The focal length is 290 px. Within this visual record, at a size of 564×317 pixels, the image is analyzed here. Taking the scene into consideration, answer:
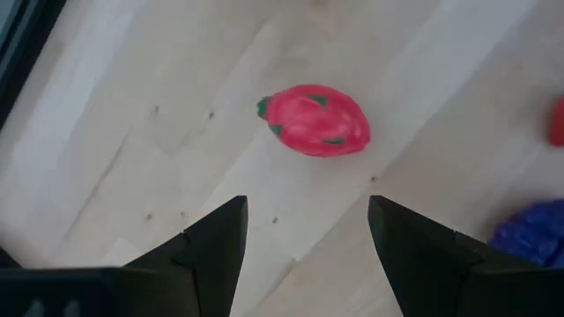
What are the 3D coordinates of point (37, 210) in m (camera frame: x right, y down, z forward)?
(-0.247, 0.049, 0.283)

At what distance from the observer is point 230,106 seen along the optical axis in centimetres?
22.9

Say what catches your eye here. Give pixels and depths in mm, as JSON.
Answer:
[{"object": "red fruit", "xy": [314, 121], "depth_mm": 177}]

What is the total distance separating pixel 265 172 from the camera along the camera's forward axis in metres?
0.230

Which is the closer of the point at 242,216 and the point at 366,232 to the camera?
the point at 242,216

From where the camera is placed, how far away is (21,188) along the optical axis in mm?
283

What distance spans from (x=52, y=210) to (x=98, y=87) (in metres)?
0.133

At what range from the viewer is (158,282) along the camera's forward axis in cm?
4.6

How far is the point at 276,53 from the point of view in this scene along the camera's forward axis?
0.711ft

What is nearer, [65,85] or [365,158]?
[365,158]

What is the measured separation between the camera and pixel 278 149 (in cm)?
22.6

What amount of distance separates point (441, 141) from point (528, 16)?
9.3 centimetres

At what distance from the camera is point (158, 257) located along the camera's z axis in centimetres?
6.2

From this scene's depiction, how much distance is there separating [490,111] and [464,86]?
0.078 feet

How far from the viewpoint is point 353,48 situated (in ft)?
0.672

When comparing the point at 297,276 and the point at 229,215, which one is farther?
the point at 297,276

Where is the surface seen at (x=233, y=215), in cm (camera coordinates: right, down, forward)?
(-1.6, 1.6, 8.7)

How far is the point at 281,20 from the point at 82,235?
272mm
